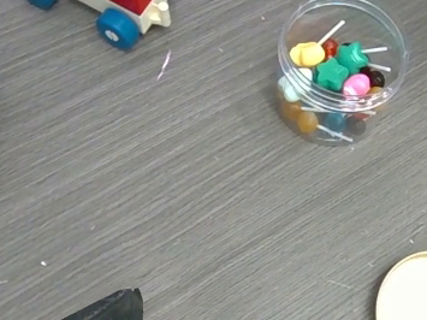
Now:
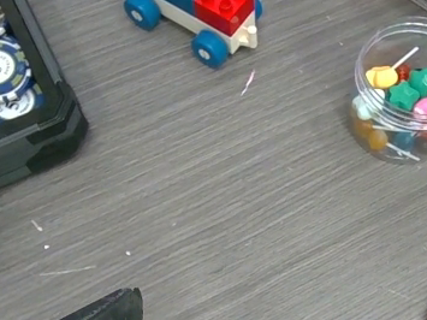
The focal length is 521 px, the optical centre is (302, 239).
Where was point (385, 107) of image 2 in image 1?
[312, 89]
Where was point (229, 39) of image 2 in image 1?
[138, 17]
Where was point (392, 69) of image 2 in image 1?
[318, 45]
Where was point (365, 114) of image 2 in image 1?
[292, 96]
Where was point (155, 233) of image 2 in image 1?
[72, 239]
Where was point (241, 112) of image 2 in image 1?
[158, 98]
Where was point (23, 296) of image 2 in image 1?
out of view
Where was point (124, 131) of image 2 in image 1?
[27, 126]
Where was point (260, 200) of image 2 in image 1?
[186, 194]
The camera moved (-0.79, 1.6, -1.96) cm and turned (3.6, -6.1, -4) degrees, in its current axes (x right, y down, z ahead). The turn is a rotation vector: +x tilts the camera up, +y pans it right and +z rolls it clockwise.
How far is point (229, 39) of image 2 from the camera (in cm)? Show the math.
In image 1: (138, 17)
Lens distortion: small
Corrected for the turn = (138, 17) rotated by (-3.6, 6.1, 4) degrees = (214, 51)
Parallax in x = 214 - 229 = -15 px
Pixels from centre = 214 - 302 = -88 px
Depth = (focal length * move right - pixels from centre * move ahead) / parallax = (521 * (-0.79) - (-88) * (-1.96)) / (-15) = (-411.59 - 172.48) / (-15) = -584.07 / (-15) = 38.9 cm
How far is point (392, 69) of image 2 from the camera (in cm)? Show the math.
In image 1: (318, 45)
Lens distortion: small
Corrected for the turn = (318, 45) rotated by (-3.6, 6.1, 4) degrees = (385, 83)
Parallax in y = 83 - 69 = 14 px
Pixels from centre = 83 - 239 = -156 px
Depth = (focal length * move down - pixels from centre * move ahead) / parallax = (521 * 1.6 - (-156) * (-1.96)) / 14 = (833.6 - 305.76) / 14 = 527.84 / 14 = 37.7 cm
